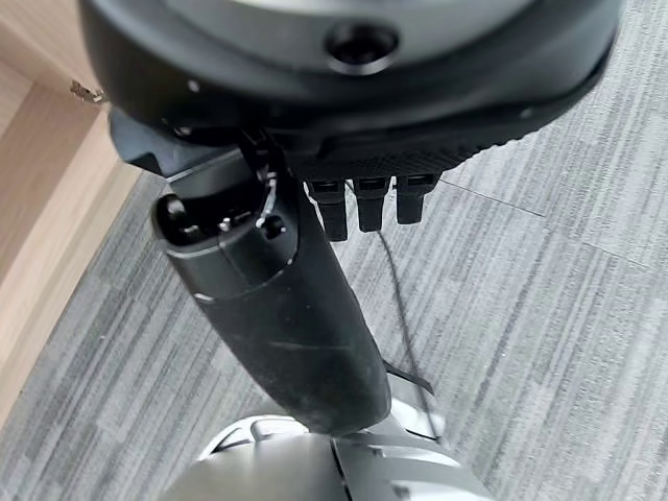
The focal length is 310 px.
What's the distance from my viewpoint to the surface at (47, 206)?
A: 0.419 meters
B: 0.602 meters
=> B: 0.602 meters
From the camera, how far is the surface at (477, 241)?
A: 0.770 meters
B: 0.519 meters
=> B: 0.519 meters
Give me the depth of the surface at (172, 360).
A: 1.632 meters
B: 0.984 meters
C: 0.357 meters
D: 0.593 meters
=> D: 0.593 meters
